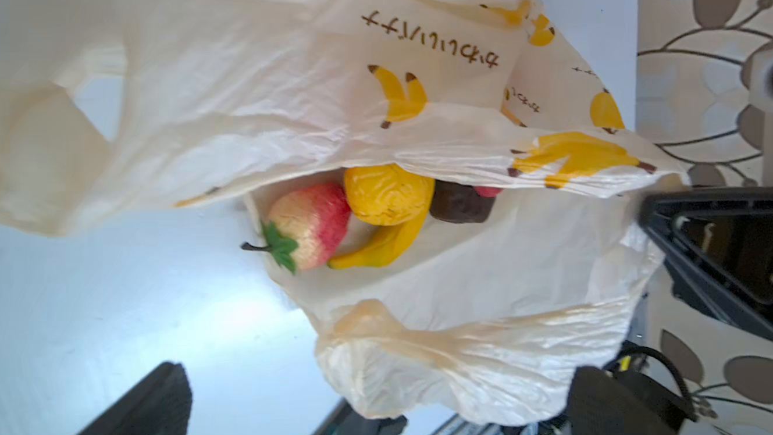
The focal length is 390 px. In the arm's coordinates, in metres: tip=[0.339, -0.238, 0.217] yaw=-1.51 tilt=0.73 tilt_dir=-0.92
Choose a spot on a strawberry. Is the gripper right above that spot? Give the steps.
Strawberry: pixel (307, 230)
Going straight down, the gripper lands at: (199, 226)
Gap right in the image ≈ 0.056 m
Gap up in the image ≈ -0.003 m
Image right, in the arm's axes = (cos(yaw), sin(yaw)) = (cos(-1.51), sin(-1.51)) = (0.061, -0.998)
Image up, in the arm's axes = (-sin(yaw), cos(yaw)) = (0.998, 0.061)
Move = gap right × image right + gap up × image up = 0.056 × (0.061, -0.998) + (-0.003) × (0.998, 0.061) = (0.000, -0.056) m
Target = tip + move = (0.339, -0.238) + (0.000, -0.056) = (0.339, -0.294) m
Distance to move = √(0.000² + (-0.056)²) = 0.056 m
Lined up (within 0.02 m)? 0.056 ≥ 0.02, so no
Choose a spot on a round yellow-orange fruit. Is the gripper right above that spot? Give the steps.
Round yellow-orange fruit: pixel (386, 193)
Going straight down, the gripper lands at: (199, 226)
Gap right in the image ≈ 0.110 m
Gap up in the image ≈ 0.016 m
Image right, in the arm's axes = (cos(yaw), sin(yaw)) = (cos(-1.51), sin(-1.51)) = (0.061, -0.998)
Image up, in the arm's axes = (-sin(yaw), cos(yaw)) = (0.998, 0.061)
Move = gap right × image right + gap up × image up = 0.110 × (0.061, -0.998) + 0.016 × (0.998, 0.061) = (0.023, -0.109) m
Target = tip + move = (0.339, -0.238) + (0.023, -0.109) = (0.362, -0.347) m
Distance to move = √(0.023² + (-0.109)²) = 0.111 m
Lined up (within 0.02 m)? 0.111 ≥ 0.02, so no
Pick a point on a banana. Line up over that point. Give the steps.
Banana: pixel (386, 245)
Going straight down, the gripper lands at: (199, 226)
Gap right in the image ≈ 0.133 m
Gap up in the image ≈ -0.030 m
Image right, in the arm's axes = (cos(yaw), sin(yaw)) = (cos(-1.51), sin(-1.51)) = (0.061, -0.998)
Image up, in the arm's axes = (-sin(yaw), cos(yaw)) = (0.998, 0.061)
Move = gap right × image right + gap up × image up = 0.133 × (0.061, -0.998) + (-0.030) × (0.998, 0.061) = (-0.022, -0.135) m
Target = tip + move = (0.339, -0.238) + (-0.022, -0.135) = (0.317, -0.373) m
Distance to move = √((-0.022)² + (-0.135)²) = 0.137 m
Lined up before moving (within 0.02 m)? 0.137 ≥ 0.02, so no
